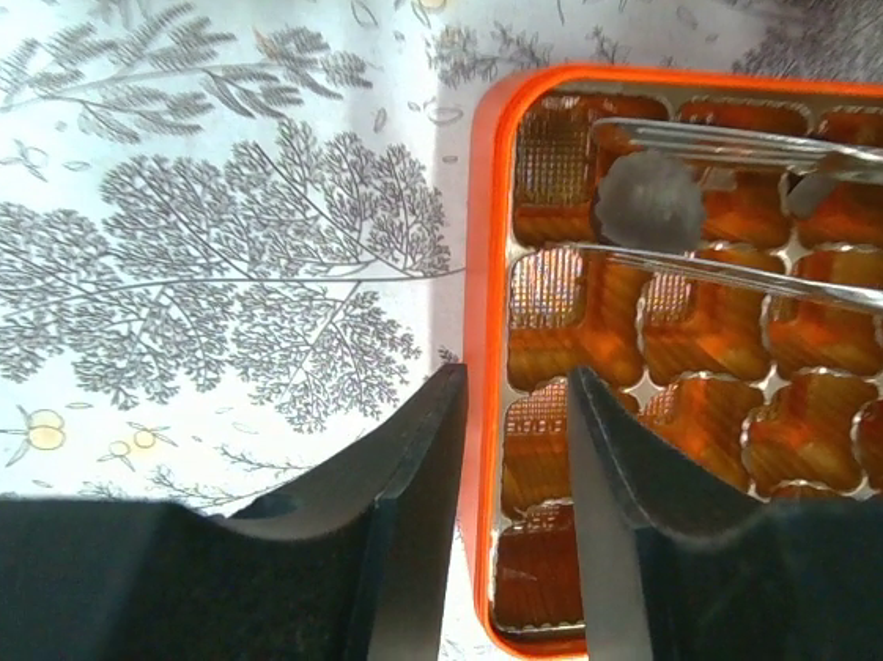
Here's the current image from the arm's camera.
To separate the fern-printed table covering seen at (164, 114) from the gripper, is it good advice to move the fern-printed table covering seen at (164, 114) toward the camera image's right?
No
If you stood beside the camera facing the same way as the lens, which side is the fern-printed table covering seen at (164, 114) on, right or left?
Left
